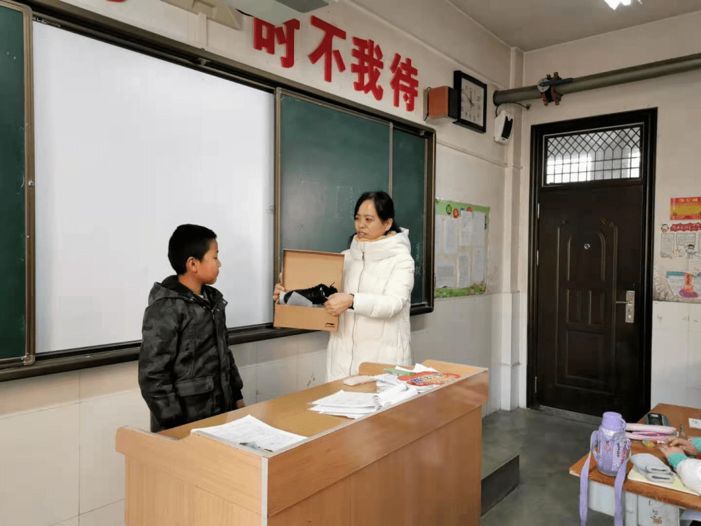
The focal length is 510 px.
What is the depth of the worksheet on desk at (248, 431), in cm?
135.7
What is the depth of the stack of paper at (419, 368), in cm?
194.4
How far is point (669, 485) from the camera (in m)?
1.48
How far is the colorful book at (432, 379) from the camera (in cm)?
192.4
